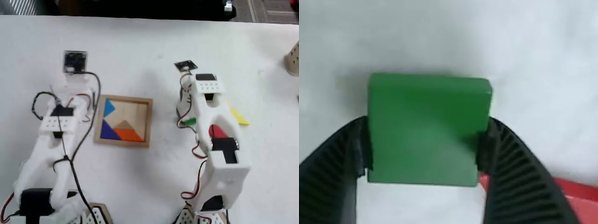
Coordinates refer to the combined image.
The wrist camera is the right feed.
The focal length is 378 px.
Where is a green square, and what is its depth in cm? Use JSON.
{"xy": [427, 130], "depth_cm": 11.8}
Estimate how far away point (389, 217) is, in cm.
15.8
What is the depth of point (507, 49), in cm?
12.3
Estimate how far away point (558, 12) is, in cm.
11.6
